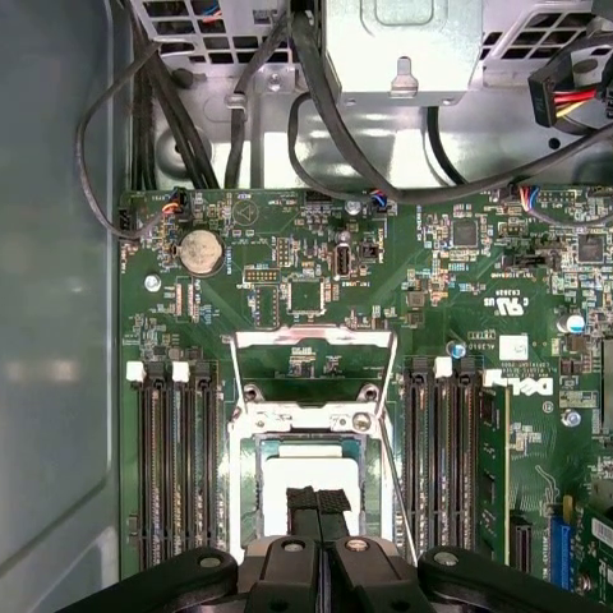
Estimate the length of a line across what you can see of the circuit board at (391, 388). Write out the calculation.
Real size: about 22.4 cm
Edges: (120, 385), (601, 391)
Size in the image = sqrt((601 - 120)^2 + (391 - 385)^2) = 481 px
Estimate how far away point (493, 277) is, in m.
0.234
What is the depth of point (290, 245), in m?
0.238
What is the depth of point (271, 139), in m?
0.253
